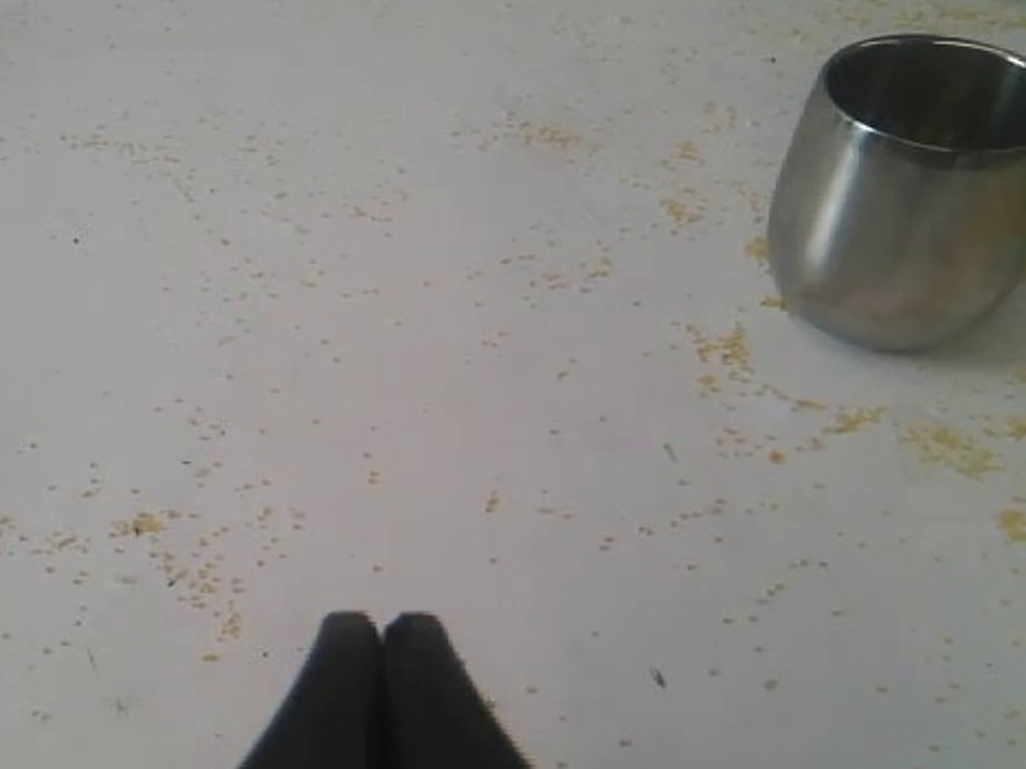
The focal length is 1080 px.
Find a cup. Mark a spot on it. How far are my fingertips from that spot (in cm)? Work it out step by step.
Where the fingertips would meet: pixel (382, 692), depth ~ 12.0 cm
Cup: pixel (895, 110), depth ~ 33.7 cm
Ahead = object depth - fingertip depth = 33.7 - 12.0 = 21.7 cm
Right of the fingertips ~ 16.1 cm
Down from the fingertips ~ -12.2 cm
Distance = sqrt(ahead**2 + right**2 + down**2) = sqrt(21.7**2 + 16.1**2 + (-12.2)**2) = 29.6 cm
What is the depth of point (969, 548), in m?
0.285
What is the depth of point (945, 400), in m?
0.326
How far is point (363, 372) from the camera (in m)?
0.349
